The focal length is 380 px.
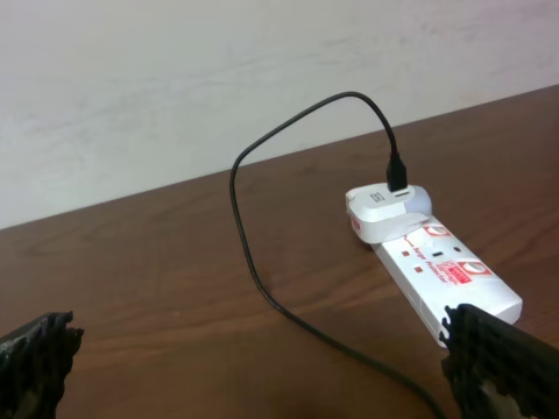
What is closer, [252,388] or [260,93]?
[252,388]

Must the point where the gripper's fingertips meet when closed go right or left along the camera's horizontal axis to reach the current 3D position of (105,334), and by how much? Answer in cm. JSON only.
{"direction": "left", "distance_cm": 15.9}

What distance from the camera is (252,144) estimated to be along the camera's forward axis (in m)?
0.597

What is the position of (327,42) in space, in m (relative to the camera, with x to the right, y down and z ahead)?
(0.070, -0.245, 0.558)

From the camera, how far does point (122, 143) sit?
0.570 m

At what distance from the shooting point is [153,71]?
20.85 inches

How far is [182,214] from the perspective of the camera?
520mm

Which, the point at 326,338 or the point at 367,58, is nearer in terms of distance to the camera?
the point at 326,338

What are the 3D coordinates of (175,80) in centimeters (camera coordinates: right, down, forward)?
(-15.3, -18.9, 54.1)

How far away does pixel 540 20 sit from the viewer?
602 millimetres

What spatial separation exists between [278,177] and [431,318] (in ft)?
1.060

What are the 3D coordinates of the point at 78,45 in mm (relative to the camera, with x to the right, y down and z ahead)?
(-277, -226, 496)

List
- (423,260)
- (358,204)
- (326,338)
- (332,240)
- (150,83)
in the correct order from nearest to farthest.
(326,338), (423,260), (358,204), (332,240), (150,83)

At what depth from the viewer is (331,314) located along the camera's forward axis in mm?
320

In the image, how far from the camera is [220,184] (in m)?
0.579

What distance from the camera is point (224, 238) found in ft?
1.477

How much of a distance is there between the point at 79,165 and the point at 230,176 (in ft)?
0.782

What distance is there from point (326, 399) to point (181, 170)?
444 millimetres

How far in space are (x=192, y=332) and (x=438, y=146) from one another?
0.415 m

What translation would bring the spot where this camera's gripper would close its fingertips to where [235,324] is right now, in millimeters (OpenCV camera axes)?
(-31, 66, 236)

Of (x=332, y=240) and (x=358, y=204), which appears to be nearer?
(x=358, y=204)

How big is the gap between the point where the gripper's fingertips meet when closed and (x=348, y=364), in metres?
0.207

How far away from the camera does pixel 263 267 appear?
1.284ft

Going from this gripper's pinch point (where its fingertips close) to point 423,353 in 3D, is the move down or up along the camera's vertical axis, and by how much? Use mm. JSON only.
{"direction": "down", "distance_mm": 67}

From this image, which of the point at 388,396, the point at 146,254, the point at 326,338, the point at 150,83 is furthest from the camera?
the point at 150,83

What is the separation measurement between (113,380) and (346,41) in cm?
52.4

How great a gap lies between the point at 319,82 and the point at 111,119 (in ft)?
1.055
